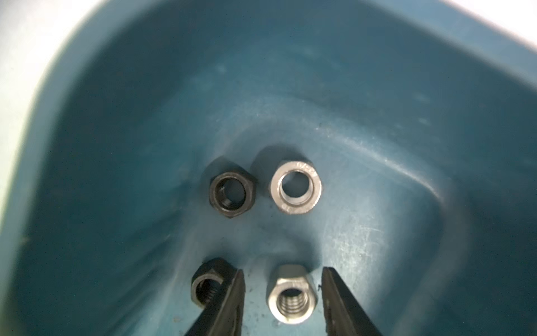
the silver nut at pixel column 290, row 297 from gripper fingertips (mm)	16
